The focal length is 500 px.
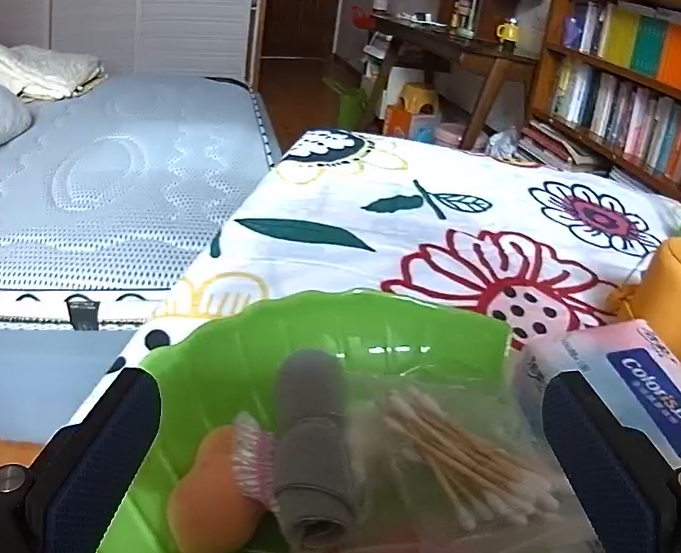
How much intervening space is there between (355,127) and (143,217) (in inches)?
80.14

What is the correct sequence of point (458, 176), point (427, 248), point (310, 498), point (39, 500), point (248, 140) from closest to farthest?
point (39, 500)
point (310, 498)
point (427, 248)
point (458, 176)
point (248, 140)

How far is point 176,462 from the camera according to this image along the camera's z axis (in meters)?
0.192

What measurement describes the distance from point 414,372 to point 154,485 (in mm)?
140

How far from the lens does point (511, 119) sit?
187.1 centimetres

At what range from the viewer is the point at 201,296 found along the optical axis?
31.4cm

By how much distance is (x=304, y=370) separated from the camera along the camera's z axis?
19.5 cm

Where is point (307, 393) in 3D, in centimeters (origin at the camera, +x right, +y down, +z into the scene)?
(-1.2, 4.3, 18.3)

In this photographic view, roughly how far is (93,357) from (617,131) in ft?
5.091

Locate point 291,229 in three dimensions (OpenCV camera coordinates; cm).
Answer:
(-3.9, -3.7, 39.7)

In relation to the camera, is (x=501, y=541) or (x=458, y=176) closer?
(x=501, y=541)

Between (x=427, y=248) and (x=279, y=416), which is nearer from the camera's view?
(x=279, y=416)

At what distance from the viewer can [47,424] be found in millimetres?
919

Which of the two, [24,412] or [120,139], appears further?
[120,139]

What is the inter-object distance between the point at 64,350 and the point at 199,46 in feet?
9.302

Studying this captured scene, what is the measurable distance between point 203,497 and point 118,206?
102.2 cm

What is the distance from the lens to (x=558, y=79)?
158.7 centimetres

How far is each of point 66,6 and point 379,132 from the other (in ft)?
7.599

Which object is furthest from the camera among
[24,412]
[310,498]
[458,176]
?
[24,412]

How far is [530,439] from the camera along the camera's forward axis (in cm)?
18.7

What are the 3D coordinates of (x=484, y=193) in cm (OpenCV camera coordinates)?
(14.7, -8.3, 49.6)

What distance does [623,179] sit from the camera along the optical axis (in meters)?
1.289

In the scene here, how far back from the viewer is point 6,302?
762mm
